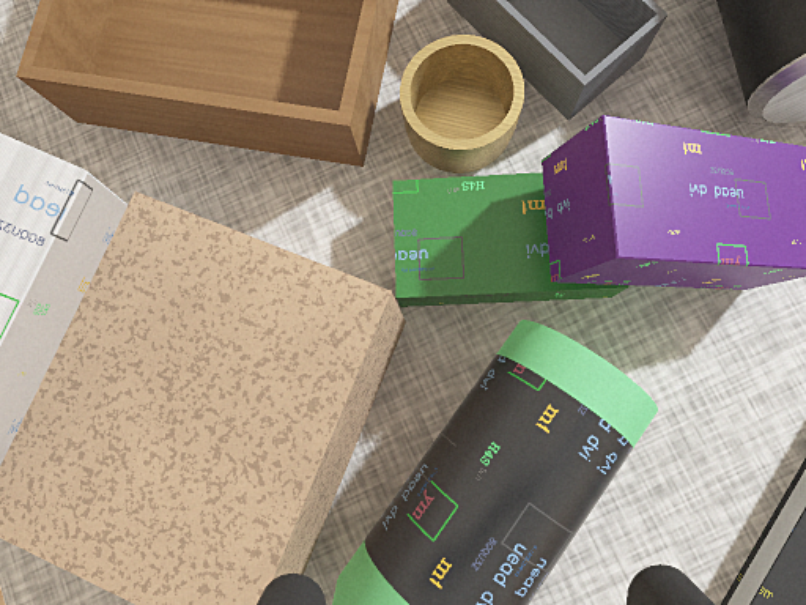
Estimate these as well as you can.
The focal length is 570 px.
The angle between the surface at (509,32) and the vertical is 0 degrees.
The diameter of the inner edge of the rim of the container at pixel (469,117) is 4.1 centimeters.
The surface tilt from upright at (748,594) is 5 degrees.
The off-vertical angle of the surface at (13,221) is 74 degrees.
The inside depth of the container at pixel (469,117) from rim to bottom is 2.3 centimeters.
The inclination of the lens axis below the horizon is 80 degrees.
